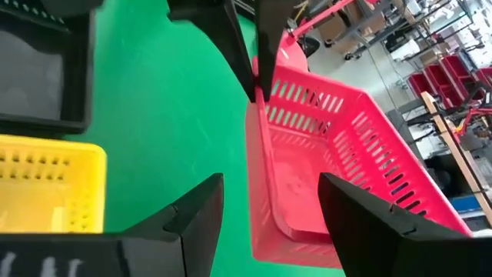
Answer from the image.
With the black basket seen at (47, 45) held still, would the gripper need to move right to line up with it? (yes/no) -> No.
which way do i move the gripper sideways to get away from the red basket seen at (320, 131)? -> Left.
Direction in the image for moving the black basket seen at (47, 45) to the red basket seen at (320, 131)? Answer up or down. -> Down.
